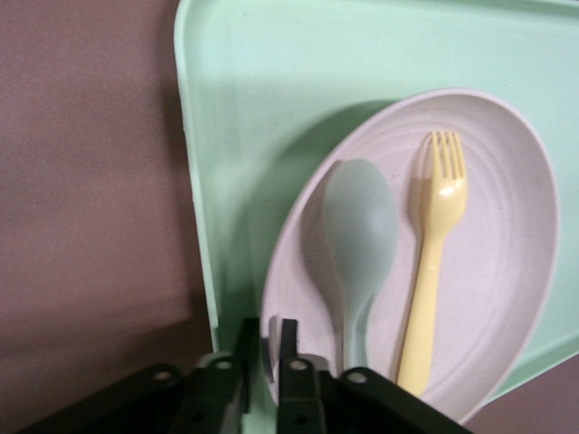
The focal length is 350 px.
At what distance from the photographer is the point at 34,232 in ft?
0.408

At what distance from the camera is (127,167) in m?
0.133

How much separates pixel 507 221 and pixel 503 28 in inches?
4.47

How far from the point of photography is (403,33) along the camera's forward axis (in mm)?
171

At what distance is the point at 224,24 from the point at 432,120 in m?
0.103

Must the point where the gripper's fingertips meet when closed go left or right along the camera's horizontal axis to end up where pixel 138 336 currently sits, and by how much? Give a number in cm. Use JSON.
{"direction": "left", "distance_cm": 5.5}

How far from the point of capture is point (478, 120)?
0.174 m

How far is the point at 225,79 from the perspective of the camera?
0.136 meters

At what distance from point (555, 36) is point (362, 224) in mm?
201

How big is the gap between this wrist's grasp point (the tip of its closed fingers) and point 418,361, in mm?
94

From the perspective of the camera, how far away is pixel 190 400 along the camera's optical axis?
0.093 meters

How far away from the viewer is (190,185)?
0.474 feet

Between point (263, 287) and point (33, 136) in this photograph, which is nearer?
point (33, 136)

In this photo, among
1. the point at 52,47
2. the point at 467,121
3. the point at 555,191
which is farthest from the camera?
the point at 555,191

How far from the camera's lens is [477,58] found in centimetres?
19.8

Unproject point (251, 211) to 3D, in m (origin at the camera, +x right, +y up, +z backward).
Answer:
(-0.018, 0.004, -0.153)

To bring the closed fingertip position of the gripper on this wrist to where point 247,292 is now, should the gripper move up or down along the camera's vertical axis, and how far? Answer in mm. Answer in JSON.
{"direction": "up", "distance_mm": 29}

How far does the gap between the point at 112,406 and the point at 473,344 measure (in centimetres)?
21.3

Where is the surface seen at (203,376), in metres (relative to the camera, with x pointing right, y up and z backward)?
(-0.029, -0.051, -0.113)

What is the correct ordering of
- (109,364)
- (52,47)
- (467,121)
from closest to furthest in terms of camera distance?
(52,47), (109,364), (467,121)

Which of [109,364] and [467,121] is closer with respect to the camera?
[109,364]

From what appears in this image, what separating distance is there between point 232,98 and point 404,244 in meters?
0.112

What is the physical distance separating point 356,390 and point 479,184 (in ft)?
0.476

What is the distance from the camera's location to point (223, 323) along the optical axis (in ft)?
0.525

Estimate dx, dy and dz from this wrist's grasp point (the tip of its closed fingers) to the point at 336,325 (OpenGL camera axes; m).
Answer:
(0.033, 0.009, -0.014)

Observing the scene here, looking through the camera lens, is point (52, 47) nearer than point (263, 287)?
Yes

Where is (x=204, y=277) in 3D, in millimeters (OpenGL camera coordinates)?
(-36, -23, -145)
